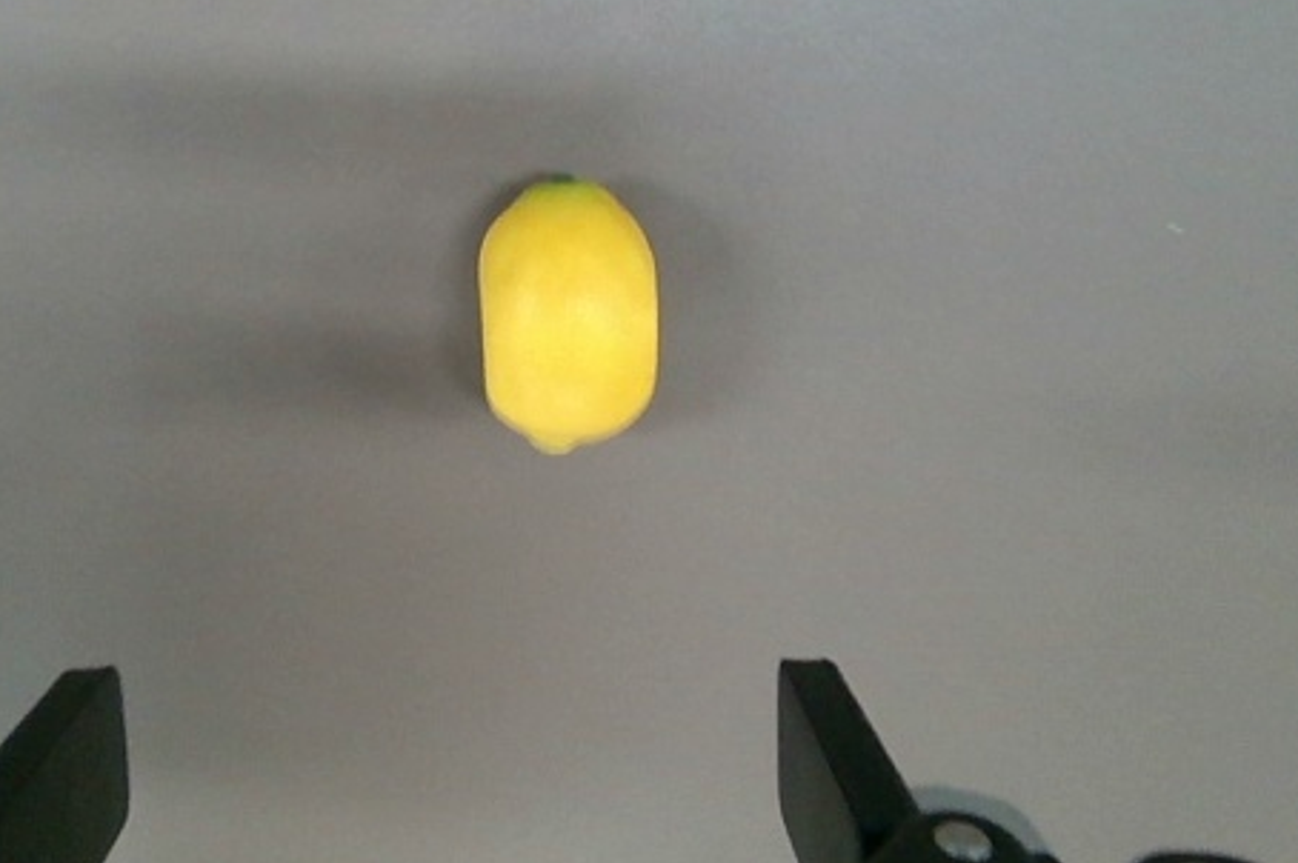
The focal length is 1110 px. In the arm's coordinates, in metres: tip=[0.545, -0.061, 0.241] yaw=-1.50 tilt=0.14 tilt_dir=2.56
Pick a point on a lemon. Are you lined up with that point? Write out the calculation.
Lemon: pixel (564, 258)
Spot straight below the gripper: (534, 339)
Gap right in the image ≈ 0.009 m
Gap up in the image ≈ 0.024 m
Image right, in the arm's axes = (cos(yaw), sin(yaw)) = (cos(-1.50), sin(-1.50)) = (0.071, -0.997)
Image up, in the arm's axes = (-sin(yaw), cos(yaw)) = (0.997, 0.071)
Move = gap right * image right + gap up * image up = 0.009 * (0.071, -0.997) + 0.024 * (0.997, 0.071) = (0.025, -0.007) m
Goal = tip + move = (0.545, -0.061) + (0.025, -0.007) = (0.570, -0.068) m
Length of the move = sqrt(0.025^2 + (-0.007)^2) = 0.026 m
Lined up (within 0.02 m)? 0.026 >= 0.02, so no
